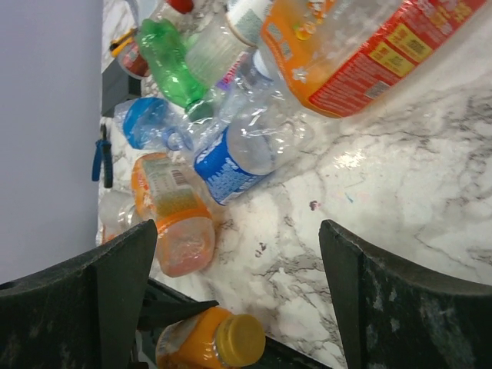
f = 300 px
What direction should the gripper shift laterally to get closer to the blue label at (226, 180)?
left
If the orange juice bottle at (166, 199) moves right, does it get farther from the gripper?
no
